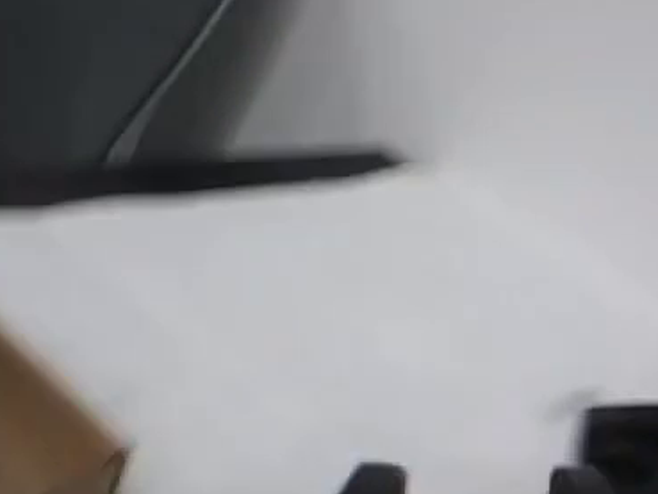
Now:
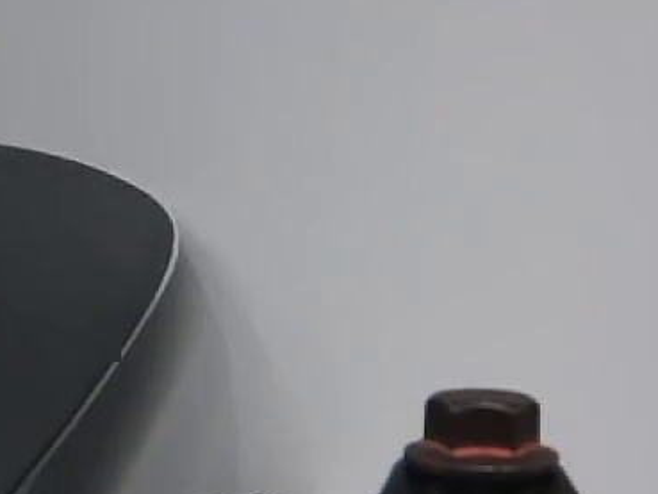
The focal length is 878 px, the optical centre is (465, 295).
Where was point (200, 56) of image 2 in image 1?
out of view
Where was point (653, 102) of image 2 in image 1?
out of view
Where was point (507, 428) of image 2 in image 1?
moved
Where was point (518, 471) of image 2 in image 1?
on the gripper
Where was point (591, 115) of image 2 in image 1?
out of view
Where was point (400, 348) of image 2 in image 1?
out of view
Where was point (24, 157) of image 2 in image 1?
out of view
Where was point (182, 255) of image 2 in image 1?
out of view
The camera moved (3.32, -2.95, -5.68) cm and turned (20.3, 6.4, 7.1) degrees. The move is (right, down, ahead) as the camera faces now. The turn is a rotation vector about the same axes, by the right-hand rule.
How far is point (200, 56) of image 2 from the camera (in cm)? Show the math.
Match in image 1: out of view, so can't triangulate
Depth ≈ 90.5 cm
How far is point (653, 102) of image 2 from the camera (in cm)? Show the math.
Match in image 1: out of view, so can't triangulate
Depth ≈ 66.5 cm
